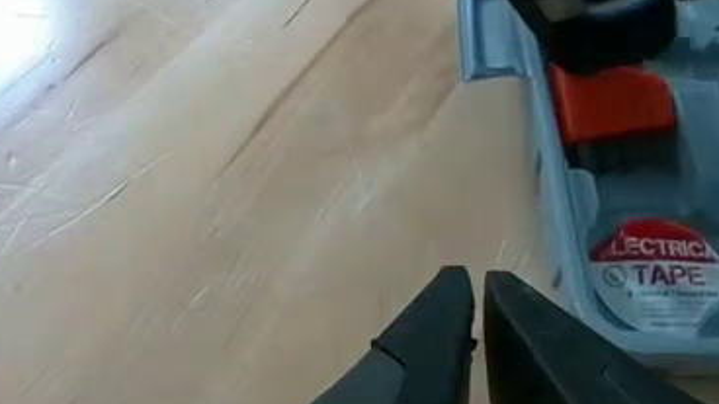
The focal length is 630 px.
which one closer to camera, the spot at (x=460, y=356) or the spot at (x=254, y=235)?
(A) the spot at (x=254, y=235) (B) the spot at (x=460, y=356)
B
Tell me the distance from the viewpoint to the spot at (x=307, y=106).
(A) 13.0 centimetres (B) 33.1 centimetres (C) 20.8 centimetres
C
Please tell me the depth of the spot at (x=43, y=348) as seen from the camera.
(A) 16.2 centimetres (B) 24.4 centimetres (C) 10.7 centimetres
A
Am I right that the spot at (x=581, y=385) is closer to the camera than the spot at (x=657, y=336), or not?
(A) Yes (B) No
A
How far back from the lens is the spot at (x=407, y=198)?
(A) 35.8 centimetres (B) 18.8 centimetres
B
